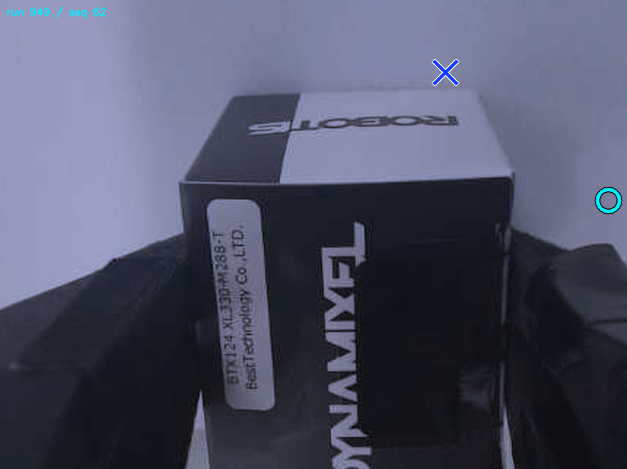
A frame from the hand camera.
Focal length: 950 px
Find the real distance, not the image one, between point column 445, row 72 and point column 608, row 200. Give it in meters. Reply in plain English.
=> Approximately 0.039 meters.
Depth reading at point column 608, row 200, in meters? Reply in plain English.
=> Estimated at 0.175 meters.
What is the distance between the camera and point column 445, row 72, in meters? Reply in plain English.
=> Maybe 0.168 meters.
